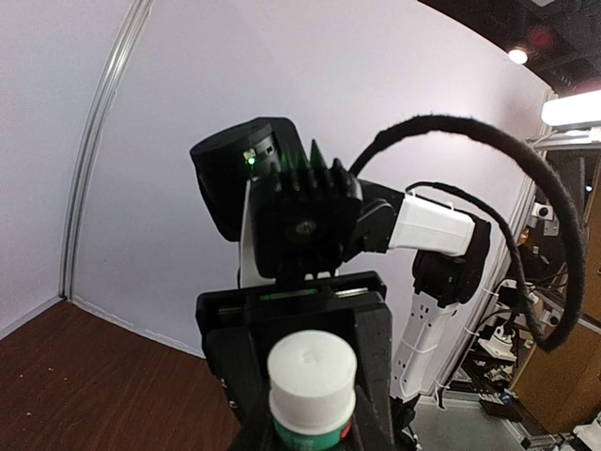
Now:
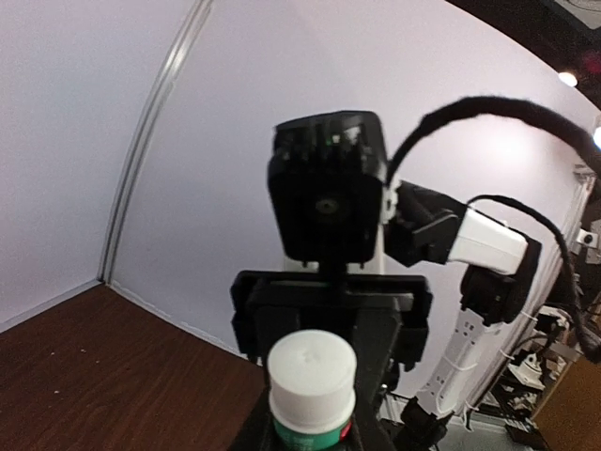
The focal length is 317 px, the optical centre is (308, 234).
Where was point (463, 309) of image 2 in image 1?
[417, 293]
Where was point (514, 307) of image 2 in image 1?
[467, 287]
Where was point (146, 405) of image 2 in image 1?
[117, 416]
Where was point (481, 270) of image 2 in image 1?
[430, 253]
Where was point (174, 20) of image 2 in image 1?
[113, 25]
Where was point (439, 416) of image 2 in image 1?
[404, 400]
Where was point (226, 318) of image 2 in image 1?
[189, 322]
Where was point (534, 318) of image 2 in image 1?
[495, 294]
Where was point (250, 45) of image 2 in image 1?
[189, 45]
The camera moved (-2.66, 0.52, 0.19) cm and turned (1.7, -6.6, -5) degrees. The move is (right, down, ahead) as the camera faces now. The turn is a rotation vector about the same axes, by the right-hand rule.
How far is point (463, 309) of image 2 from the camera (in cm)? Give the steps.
Same point in image 1: (417, 293)
Lens distortion: too large to triangulate
Estimated depth ≈ 43.0 cm
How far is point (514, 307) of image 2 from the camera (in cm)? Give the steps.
Same point in image 1: (467, 287)
Lens distortion: too large to triangulate
Estimated depth ≈ 36.8 cm
